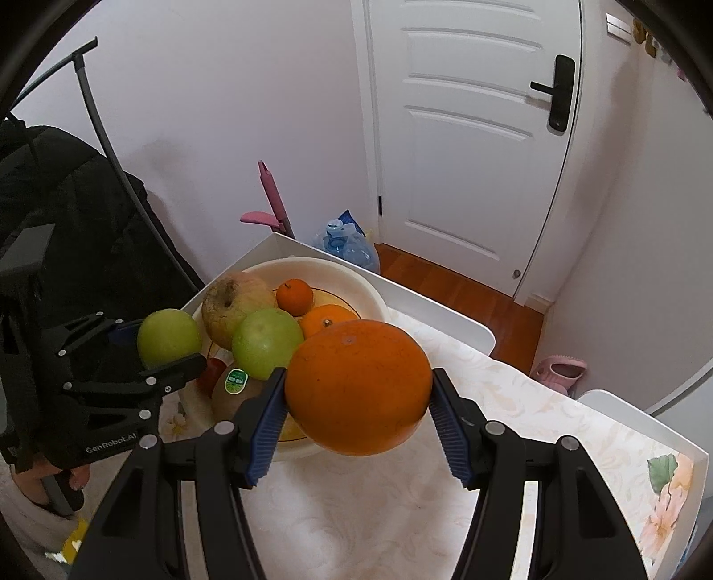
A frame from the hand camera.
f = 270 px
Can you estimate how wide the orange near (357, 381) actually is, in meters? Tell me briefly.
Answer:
It's about 0.055 m across.
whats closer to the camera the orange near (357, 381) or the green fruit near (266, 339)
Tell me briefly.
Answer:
The orange, I think.
